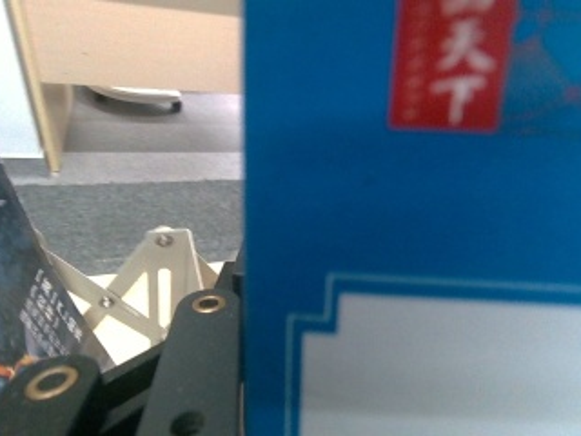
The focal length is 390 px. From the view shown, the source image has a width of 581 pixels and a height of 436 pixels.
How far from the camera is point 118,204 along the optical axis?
1.350 metres

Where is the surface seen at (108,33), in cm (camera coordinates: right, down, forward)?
(-54.2, -54.8, 117.3)

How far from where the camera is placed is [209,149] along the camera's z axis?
5.631 ft

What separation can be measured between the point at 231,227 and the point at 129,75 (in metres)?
0.595

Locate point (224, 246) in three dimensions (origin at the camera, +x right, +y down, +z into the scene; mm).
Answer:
(-216, 93, 1299)

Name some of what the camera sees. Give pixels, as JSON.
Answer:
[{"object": "blue cover", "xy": [462, 218]}]

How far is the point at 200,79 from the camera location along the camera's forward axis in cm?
134.8

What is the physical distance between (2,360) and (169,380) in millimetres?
136

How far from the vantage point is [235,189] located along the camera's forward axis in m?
1.537

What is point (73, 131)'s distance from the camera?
162.2 cm

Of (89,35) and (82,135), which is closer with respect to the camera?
(89,35)

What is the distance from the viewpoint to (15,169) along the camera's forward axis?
1340 mm

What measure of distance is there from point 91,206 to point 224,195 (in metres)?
0.451

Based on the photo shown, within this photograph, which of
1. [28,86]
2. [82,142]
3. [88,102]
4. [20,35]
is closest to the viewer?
[20,35]

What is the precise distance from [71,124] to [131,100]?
26.6 cm

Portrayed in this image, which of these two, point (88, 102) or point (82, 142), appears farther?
point (88, 102)

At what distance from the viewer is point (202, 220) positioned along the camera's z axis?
1369 millimetres

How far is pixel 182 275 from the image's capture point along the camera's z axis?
0.239 metres
